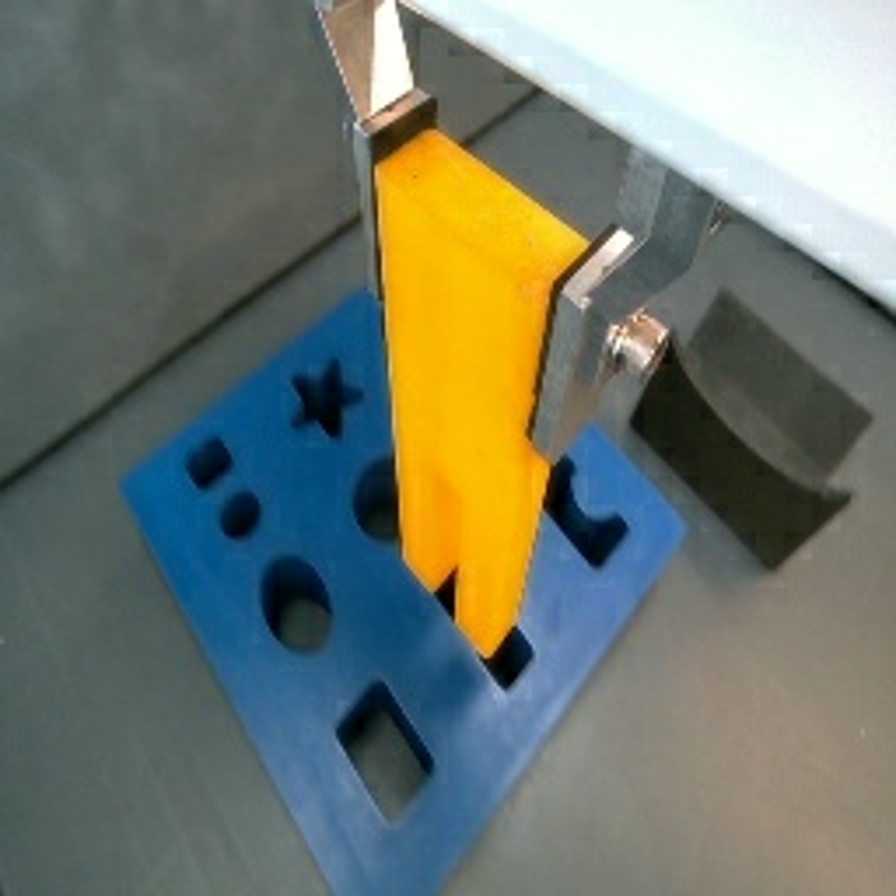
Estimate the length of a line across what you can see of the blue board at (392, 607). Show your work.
Physical span: about 23.7 cm
Endpoints: (166, 448), (555, 723)
Span in pixels = sqrt((555 - 166)^2 + (723 - 448)^2) = 476 px
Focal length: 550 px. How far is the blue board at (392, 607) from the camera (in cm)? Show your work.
Depth = focal length * physical span / span in pixels = 550 * 23.7 / 476 = 27.4 cm
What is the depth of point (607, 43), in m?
0.073
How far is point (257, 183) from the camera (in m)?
0.412
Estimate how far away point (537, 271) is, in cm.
11.7
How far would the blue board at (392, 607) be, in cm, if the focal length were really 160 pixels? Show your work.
Depth = focal length * physical span / span in pixels = 160 * 23.7 / 476 = 8.0 cm
